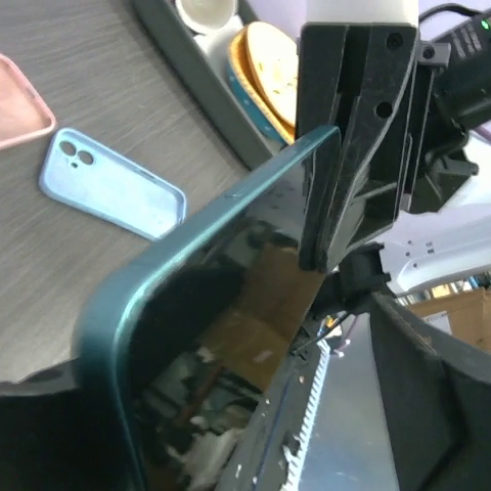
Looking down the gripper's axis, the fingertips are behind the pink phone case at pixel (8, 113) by 23.3 centimetres.
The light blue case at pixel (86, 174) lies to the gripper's left.
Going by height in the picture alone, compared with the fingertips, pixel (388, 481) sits lower.
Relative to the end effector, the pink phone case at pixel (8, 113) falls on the left.
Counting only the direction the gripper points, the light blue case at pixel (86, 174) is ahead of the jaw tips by 22.4 centimetres.
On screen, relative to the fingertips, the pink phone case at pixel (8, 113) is higher.
